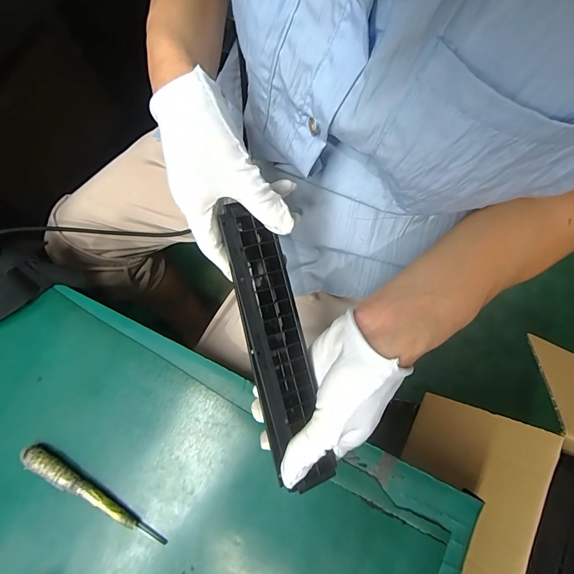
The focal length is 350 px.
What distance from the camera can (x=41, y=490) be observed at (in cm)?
34.0

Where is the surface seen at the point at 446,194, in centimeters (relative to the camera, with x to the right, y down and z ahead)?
(10.1, -5.8, 22.2)

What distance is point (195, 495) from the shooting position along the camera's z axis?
33.5 cm

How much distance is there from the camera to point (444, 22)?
150 millimetres

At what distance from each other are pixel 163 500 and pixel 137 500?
0.024 metres

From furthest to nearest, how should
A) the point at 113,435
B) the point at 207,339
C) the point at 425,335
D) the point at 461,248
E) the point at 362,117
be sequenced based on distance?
the point at 207,339, the point at 113,435, the point at 461,248, the point at 425,335, the point at 362,117

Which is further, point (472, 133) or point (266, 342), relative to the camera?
point (266, 342)

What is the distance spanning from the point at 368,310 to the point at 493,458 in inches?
13.36

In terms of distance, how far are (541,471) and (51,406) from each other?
534 mm

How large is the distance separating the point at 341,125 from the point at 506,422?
0.430 meters

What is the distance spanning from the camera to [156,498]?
1.093 ft

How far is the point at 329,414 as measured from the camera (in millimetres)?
229

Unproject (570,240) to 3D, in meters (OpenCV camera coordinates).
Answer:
(0.213, -0.035, 0.264)

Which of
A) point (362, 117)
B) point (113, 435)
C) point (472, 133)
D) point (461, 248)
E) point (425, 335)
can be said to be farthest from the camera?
point (113, 435)

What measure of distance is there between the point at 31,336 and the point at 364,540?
38.5 centimetres

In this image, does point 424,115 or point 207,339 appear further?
point 207,339

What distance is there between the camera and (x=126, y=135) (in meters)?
1.032

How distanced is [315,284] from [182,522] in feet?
0.869

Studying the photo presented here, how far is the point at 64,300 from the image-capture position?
37.4cm

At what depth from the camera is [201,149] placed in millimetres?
234

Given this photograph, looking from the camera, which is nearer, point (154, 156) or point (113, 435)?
point (113, 435)

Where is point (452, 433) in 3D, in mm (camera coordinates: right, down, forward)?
(234, 208, 498)

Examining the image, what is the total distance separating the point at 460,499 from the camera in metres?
0.327
